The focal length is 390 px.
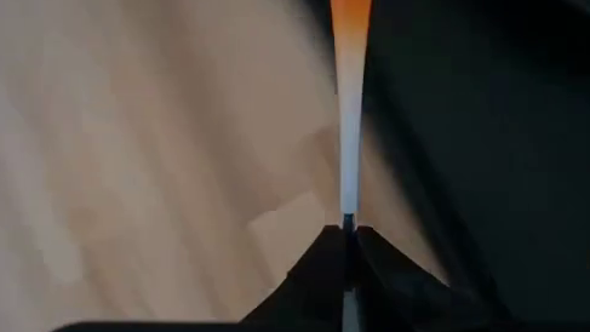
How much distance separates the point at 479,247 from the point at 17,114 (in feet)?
0.871

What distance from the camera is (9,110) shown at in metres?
0.238

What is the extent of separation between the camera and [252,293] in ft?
0.669

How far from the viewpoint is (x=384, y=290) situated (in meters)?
0.071

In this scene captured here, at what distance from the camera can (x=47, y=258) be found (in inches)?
8.92

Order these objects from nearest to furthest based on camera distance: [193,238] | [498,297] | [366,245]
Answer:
1. [366,245]
2. [498,297]
3. [193,238]

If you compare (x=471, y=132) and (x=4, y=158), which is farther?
(x=4, y=158)

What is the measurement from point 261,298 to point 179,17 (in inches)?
6.25

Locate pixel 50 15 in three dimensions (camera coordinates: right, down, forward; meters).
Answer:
(-0.142, -0.087, 0.238)

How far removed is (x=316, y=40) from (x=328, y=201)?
0.084 m

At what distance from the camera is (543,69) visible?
18.4 cm

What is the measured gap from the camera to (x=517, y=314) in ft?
0.590

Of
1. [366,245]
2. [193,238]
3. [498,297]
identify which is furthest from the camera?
[193,238]

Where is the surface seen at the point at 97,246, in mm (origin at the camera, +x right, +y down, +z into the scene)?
(-109, 45, 222)

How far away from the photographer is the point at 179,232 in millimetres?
214

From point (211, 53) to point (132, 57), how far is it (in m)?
0.046

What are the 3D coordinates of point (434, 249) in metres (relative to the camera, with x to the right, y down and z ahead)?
(0.069, 0.041, 0.188)

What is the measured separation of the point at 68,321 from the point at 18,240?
0.181ft

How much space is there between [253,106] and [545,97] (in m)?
0.146

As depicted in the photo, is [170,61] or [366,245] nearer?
[366,245]

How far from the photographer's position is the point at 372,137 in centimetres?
19.6

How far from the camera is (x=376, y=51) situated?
0.200 metres
